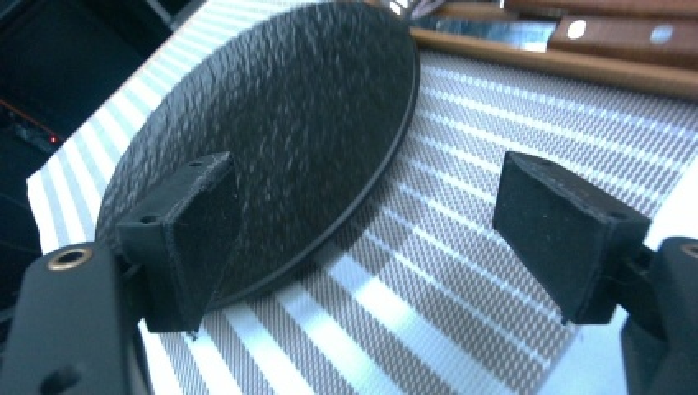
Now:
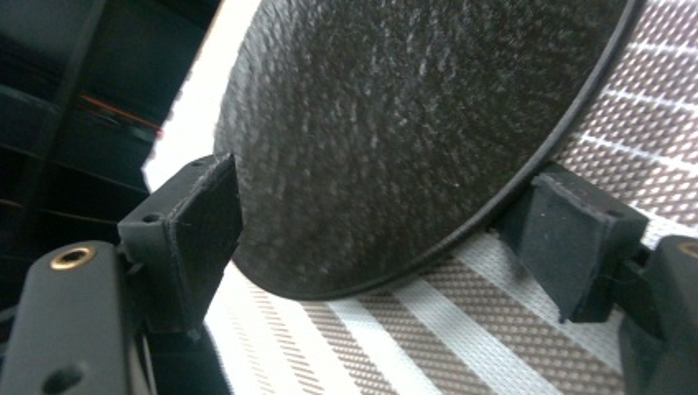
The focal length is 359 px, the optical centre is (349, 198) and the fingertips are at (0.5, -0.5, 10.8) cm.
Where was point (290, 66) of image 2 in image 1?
[201, 130]
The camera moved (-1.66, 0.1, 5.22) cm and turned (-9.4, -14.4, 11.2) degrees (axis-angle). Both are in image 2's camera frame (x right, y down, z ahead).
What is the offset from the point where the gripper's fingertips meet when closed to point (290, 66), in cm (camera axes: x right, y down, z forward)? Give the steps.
In image 1: (201, 130)
Lens distortion: small
Without the rotation = (201, 130) rotated by (9.4, 14.4, -11.2) degrees = (279, 95)
Parallax in y = 95 - 66 = 29 px
Pixels from centre = 95 - 198 = -103 px
Depth = (focal length * move down - pixels from centre * move ahead) / parallax = (359 * 0.1 - (-103) * 5.22) / 29 = (35.9 - (-537.66)) / 29 = 573.56 / 29 = 19.8 cm
Right of the camera = (x - centre x) * depth / focal length = (290 - 349) * 19.8 / 359 = -3.3 cm
Down from the camera = (y - centre y) * depth / focal length = (66 - 198) * 19.8 / 359 = -7.3 cm
From the fingertips = (right, down, depth) - fingertips = (-3.3, -7.3, 19.8) - (0.5, -0.5, 10.8) = (-3.8, -6.8, 9.0) cm
Between the fingers? no
